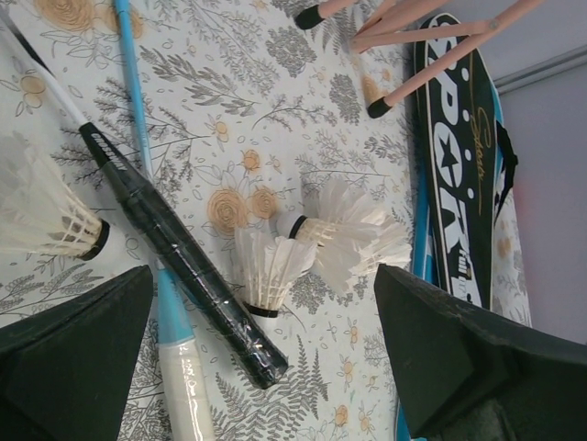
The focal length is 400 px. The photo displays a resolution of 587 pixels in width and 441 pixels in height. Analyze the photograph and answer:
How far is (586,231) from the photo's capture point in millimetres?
774

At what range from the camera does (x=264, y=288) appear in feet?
0.96

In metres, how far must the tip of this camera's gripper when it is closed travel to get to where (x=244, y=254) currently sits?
0.14

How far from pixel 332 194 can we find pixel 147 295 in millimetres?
244

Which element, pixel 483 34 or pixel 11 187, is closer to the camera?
pixel 11 187

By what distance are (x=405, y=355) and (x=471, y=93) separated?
2.172 ft

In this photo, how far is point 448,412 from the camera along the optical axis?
0.09 meters

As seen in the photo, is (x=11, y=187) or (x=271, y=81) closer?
(x=11, y=187)

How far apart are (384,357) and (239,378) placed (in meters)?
0.20

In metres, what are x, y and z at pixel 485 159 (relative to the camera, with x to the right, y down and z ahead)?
(0.317, -0.101, 0.672)

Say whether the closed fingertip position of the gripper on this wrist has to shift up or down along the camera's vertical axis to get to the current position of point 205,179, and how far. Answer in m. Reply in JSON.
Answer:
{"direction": "up", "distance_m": 0.052}

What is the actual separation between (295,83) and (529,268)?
681 millimetres

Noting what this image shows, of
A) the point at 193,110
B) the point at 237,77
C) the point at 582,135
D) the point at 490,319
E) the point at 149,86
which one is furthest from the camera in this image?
the point at 582,135

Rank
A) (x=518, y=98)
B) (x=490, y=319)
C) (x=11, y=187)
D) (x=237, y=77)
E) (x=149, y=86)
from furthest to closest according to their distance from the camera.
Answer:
1. (x=518, y=98)
2. (x=237, y=77)
3. (x=149, y=86)
4. (x=11, y=187)
5. (x=490, y=319)

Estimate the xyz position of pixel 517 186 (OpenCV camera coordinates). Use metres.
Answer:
(0.476, -0.071, 0.865)

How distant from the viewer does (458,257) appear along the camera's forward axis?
53.3cm

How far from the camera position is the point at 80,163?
241 millimetres

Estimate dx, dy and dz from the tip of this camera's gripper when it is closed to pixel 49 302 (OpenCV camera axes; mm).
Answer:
(-129, 27, 68)

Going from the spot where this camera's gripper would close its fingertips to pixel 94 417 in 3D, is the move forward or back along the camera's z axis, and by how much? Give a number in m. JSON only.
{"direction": "back", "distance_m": 0.052}

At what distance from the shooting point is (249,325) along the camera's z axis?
0.27 meters

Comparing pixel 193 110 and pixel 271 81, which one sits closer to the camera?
pixel 193 110

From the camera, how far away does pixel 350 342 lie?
1.310 feet

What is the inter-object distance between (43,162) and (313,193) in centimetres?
25.9

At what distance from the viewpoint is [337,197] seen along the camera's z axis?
1.174 feet

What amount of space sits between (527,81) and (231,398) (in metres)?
0.90

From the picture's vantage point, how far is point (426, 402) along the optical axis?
103 millimetres

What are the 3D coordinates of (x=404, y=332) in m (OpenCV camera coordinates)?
(0.033, 0.034, 0.121)
